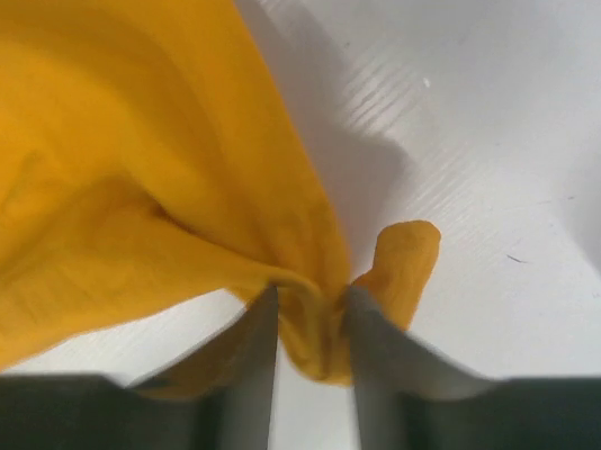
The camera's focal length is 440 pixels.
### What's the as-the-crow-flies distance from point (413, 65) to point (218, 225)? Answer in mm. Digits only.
116

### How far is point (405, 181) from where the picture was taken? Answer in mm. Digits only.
232

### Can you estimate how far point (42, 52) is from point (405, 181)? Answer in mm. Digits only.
175

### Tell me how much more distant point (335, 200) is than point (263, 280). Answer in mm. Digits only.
42

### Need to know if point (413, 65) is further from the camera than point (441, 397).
yes

